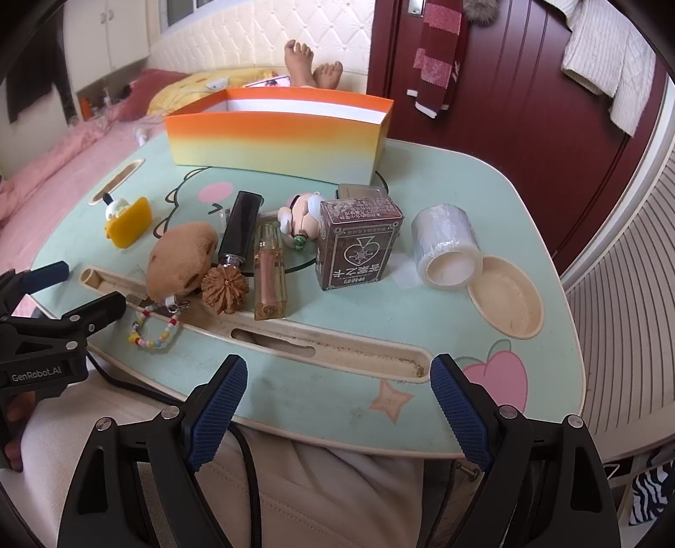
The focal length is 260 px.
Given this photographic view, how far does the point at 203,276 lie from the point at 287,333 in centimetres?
5.9

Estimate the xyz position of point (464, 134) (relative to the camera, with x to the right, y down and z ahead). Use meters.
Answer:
(0.348, -0.390, 0.596)

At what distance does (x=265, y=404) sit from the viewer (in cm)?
11.6

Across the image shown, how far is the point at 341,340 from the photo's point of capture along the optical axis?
143 millimetres

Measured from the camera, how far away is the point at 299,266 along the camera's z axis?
17.3cm

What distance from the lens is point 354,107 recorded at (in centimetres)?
28.1

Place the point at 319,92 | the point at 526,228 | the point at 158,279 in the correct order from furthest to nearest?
the point at 319,92
the point at 526,228
the point at 158,279

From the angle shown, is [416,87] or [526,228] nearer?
[526,228]

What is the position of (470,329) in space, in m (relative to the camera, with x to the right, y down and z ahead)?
(0.086, 0.035, 0.152)

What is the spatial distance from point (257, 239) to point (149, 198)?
16.5 cm

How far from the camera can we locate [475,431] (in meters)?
0.063

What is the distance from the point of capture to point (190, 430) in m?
0.058

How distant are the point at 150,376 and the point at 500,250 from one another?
11.11 inches

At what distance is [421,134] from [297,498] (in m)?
0.827

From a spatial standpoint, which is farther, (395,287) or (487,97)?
(487,97)

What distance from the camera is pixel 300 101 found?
0.285 m

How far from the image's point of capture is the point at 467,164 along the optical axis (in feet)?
1.036

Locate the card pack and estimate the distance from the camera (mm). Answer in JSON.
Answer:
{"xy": [359, 248], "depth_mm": 137}
